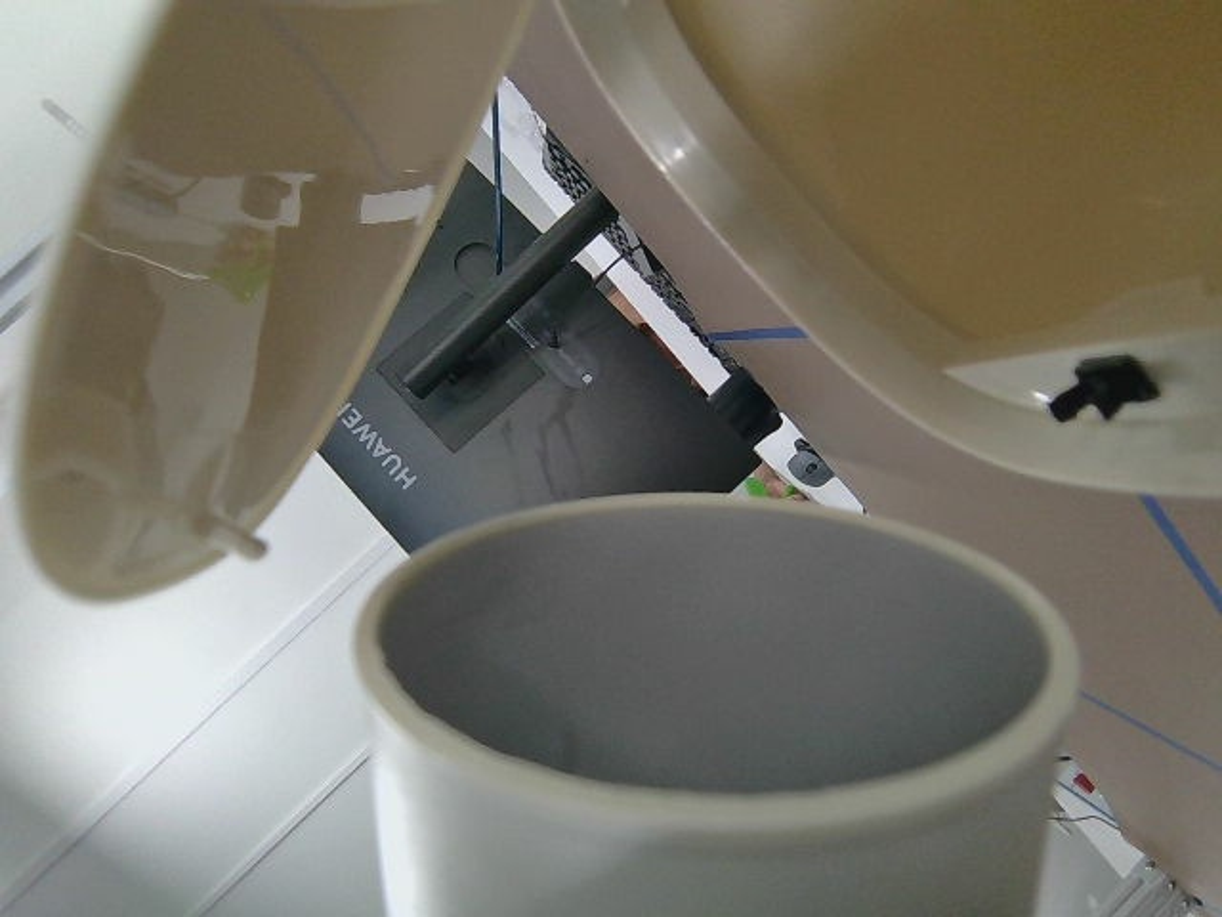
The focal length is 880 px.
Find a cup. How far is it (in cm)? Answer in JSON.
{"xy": [707, 765], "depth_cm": 14.8}
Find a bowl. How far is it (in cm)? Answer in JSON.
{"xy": [900, 172], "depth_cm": 16.7}
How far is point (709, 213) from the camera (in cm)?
18.0
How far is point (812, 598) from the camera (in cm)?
14.6
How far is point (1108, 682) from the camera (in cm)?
65.7
